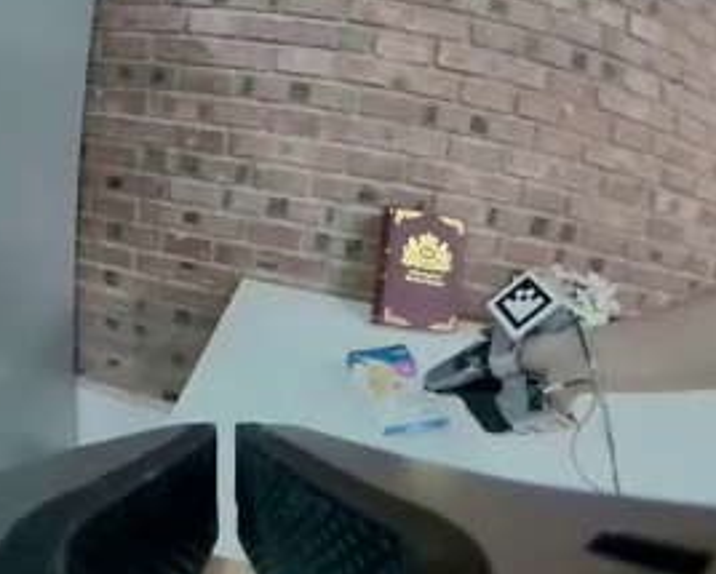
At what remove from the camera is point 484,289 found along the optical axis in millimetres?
929

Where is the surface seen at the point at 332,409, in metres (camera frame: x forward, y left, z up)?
(0.547, 0.029, -0.165)

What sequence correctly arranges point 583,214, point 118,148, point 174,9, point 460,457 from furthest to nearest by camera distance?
point 583,214 > point 118,148 > point 174,9 > point 460,457

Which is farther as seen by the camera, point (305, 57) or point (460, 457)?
point (305, 57)

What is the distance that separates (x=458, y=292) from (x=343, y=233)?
25.4 cm

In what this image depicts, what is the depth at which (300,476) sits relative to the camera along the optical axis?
0.080m

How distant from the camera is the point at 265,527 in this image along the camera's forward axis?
0.309 feet

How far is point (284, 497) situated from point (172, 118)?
31.83 inches

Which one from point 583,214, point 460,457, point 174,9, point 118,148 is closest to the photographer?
point 460,457

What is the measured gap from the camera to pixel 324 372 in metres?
0.621

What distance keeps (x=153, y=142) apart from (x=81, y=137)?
0.177m

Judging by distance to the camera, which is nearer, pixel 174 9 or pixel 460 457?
pixel 460 457

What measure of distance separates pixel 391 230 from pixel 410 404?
1.126ft

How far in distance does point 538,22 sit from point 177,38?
74.0 centimetres

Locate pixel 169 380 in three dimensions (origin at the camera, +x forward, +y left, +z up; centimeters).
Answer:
(93.1, 45.4, -25.0)

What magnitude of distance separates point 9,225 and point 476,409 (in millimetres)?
717

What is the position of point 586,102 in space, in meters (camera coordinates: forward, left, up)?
(0.809, -0.507, 0.363)

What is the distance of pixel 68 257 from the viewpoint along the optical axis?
682mm

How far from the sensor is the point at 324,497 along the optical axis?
0.243 feet

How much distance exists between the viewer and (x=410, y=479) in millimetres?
80

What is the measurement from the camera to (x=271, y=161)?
0.766 metres

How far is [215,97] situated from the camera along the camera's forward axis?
70.1 centimetres

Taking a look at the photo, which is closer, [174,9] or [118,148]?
[174,9]
